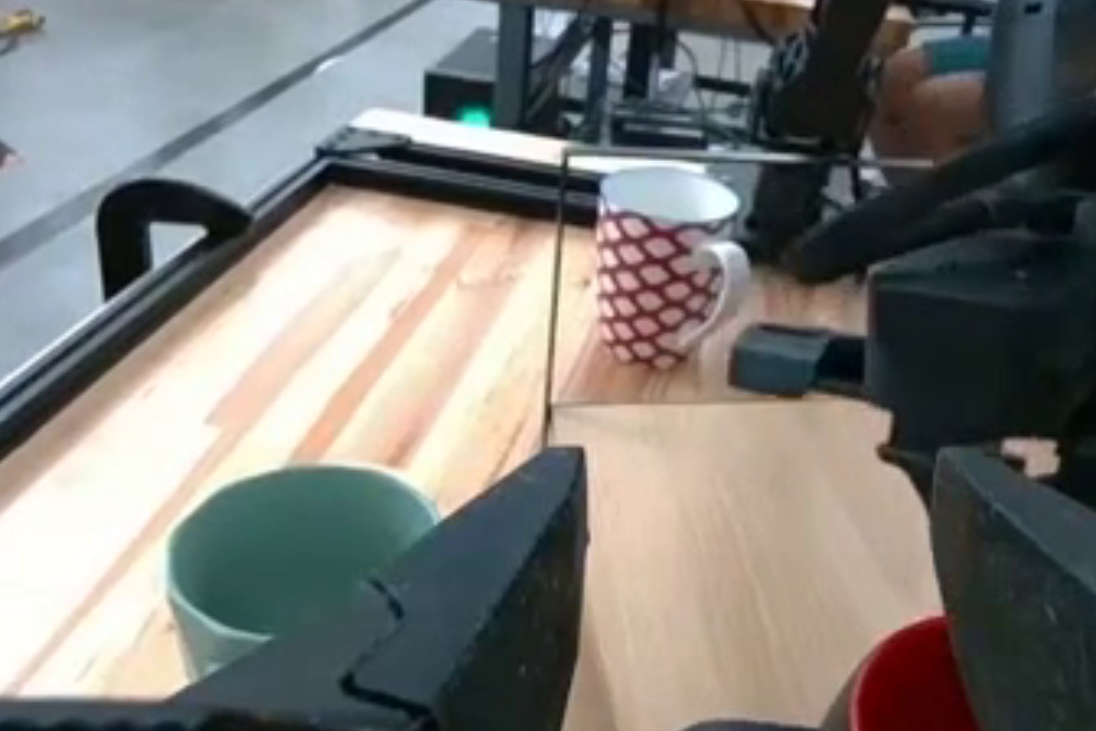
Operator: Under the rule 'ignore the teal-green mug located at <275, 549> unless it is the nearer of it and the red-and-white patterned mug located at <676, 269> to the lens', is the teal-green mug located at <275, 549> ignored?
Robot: no
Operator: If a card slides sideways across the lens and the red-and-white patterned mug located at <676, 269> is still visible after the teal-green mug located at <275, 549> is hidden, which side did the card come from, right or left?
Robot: left
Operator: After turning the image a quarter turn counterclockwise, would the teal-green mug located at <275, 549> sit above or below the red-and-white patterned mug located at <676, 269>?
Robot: below
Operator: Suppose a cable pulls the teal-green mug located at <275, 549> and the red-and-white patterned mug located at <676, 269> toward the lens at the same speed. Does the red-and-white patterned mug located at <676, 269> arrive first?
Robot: no
